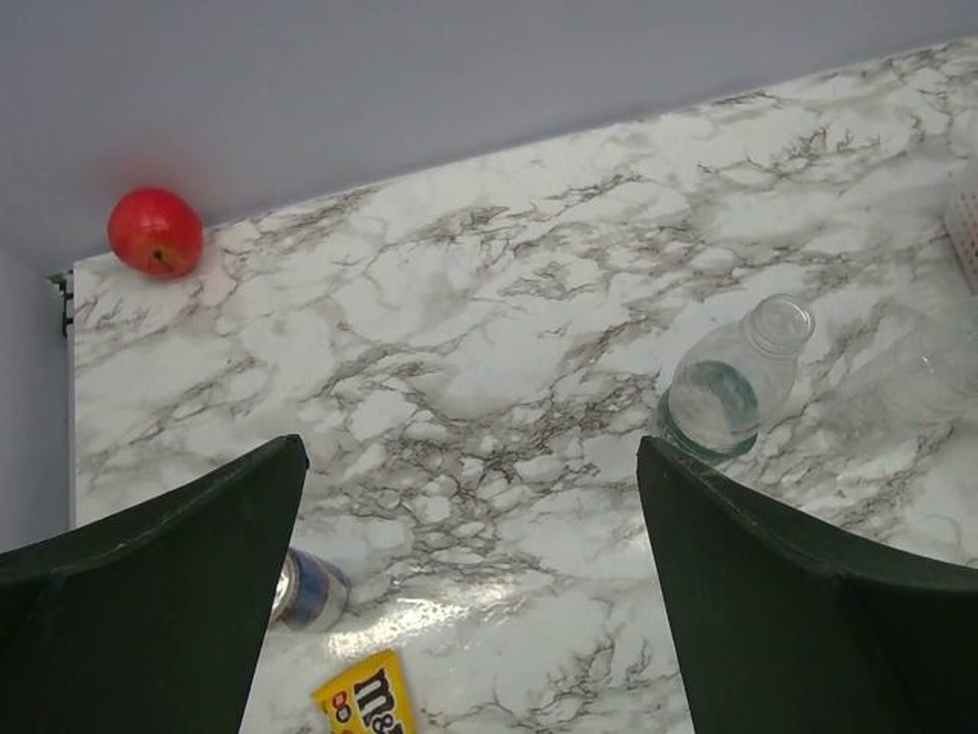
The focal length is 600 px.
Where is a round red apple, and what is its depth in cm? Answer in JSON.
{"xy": [155, 228], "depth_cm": 53.3}
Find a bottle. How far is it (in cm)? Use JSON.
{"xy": [735, 378], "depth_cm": 33.0}
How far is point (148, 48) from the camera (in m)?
0.441
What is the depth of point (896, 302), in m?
0.551
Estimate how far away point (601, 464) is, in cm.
49.9
